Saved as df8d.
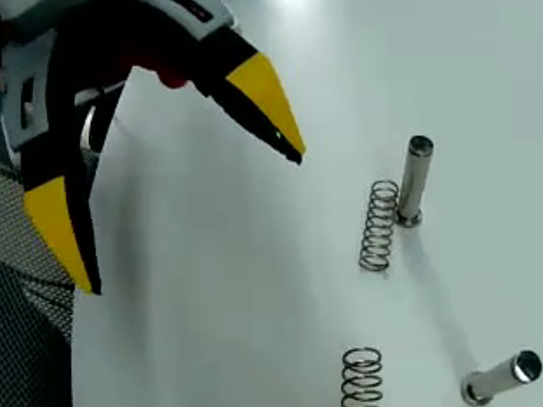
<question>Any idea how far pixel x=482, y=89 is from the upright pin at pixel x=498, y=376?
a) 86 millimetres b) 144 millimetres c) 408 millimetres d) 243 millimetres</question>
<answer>d</answer>
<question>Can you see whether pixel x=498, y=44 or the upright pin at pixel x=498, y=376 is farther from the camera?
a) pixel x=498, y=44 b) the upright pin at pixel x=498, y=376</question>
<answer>a</answer>
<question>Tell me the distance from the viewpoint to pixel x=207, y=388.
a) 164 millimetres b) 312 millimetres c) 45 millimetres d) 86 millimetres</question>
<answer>a</answer>
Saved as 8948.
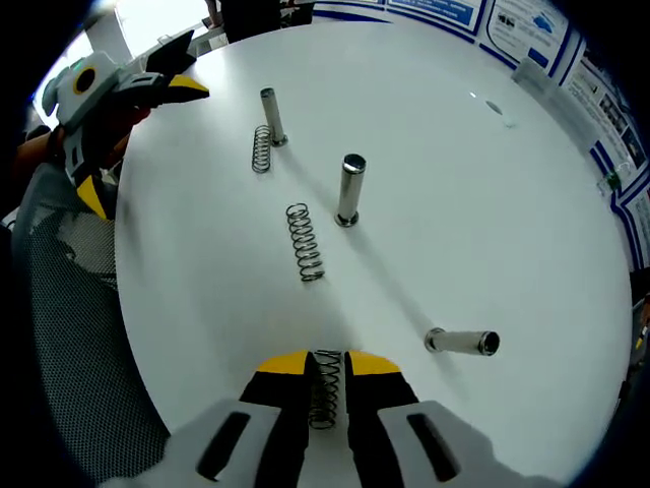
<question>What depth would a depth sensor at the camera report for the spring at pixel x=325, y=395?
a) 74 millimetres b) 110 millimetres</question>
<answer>b</answer>
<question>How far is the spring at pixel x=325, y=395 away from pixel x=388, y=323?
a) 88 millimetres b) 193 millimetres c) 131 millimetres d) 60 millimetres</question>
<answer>d</answer>
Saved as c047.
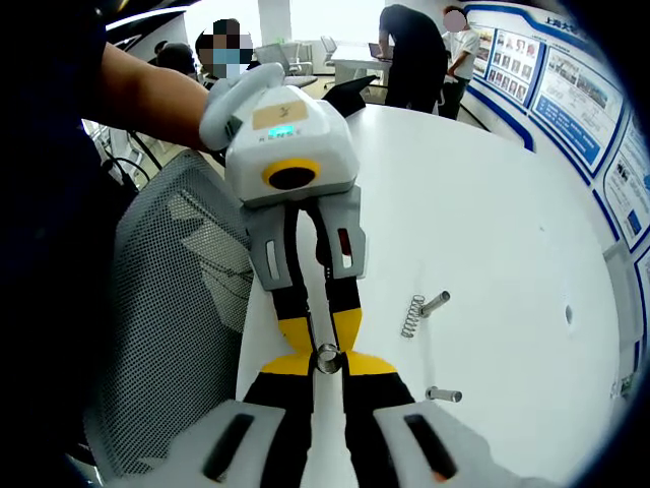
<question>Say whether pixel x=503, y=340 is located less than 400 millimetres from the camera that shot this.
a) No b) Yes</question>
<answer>b</answer>
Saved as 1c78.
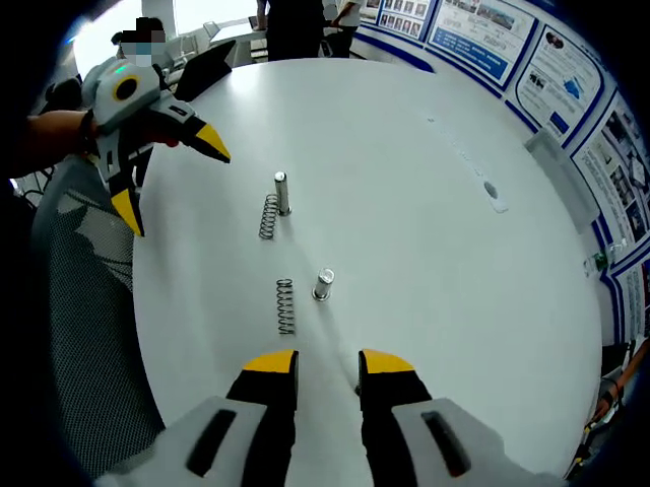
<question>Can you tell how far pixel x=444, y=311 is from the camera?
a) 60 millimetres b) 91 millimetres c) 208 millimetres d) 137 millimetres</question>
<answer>c</answer>
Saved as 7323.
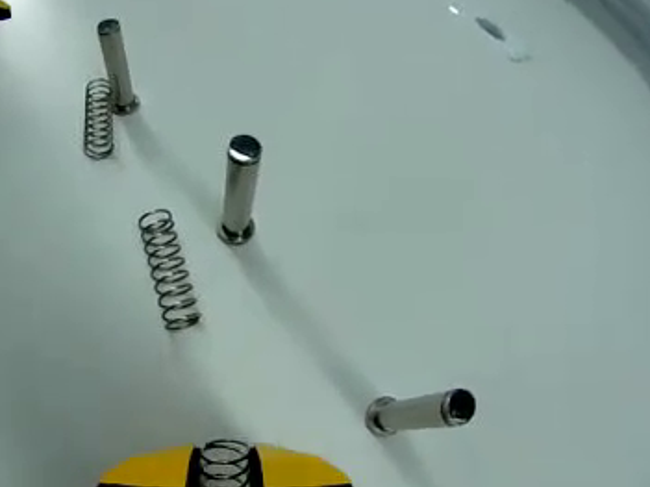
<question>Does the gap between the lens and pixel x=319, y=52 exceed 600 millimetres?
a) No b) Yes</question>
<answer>a</answer>
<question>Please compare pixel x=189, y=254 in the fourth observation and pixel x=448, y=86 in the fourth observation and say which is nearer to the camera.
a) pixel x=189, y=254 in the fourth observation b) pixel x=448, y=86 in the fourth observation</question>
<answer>a</answer>
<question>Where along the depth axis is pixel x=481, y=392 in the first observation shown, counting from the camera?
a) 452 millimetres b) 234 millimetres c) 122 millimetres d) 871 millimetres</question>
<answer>c</answer>
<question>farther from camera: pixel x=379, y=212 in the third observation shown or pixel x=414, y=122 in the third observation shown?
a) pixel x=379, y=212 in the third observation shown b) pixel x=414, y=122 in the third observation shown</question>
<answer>b</answer>
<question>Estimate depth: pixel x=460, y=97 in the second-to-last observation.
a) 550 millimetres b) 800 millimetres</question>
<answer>a</answer>
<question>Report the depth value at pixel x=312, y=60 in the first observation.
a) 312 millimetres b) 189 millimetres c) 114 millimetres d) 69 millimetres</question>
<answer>a</answer>
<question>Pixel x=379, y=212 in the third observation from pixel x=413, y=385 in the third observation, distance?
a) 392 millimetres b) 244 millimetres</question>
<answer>b</answer>
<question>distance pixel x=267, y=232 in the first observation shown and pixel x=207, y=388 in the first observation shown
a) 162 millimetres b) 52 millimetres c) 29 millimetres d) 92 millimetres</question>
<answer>d</answer>
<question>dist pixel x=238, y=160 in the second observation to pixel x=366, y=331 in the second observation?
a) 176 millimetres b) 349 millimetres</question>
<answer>a</answer>
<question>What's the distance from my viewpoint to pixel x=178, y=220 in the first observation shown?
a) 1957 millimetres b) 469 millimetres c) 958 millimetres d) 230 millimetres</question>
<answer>d</answer>
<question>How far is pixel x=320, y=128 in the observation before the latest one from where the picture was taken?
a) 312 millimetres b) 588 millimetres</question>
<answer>a</answer>
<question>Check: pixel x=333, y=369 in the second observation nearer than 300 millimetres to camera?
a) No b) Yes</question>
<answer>b</answer>
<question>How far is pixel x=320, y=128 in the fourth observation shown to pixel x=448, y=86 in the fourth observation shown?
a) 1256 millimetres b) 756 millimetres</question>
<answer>b</answer>
